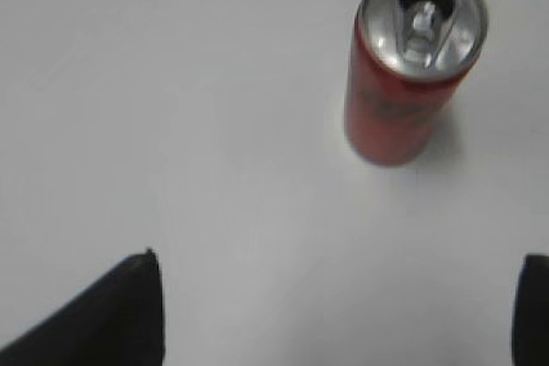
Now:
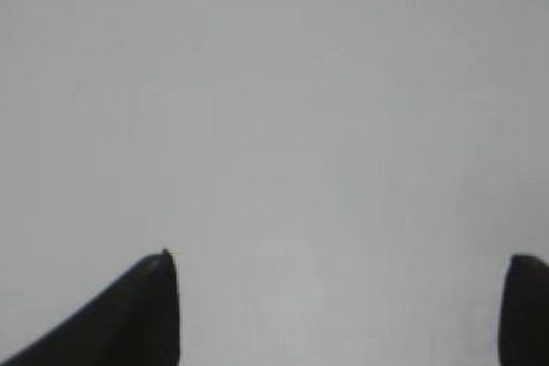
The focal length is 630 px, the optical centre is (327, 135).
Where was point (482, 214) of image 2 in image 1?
out of view
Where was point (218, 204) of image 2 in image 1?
out of view
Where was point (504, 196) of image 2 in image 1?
out of view
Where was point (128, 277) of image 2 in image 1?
on the gripper
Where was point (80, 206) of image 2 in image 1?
out of view
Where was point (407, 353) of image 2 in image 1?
out of view
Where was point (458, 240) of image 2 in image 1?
out of view
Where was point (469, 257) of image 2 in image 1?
out of view
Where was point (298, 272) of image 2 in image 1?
out of view
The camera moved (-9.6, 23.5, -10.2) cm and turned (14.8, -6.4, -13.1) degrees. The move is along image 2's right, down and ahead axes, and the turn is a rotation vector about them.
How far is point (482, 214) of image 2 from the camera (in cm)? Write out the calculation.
In image 1: out of view, so can't triangulate
Depth by eye ≈ 33.1 cm
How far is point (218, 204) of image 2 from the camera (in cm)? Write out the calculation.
In image 1: out of view, so can't triangulate
Depth by eye ≈ 33.6 cm
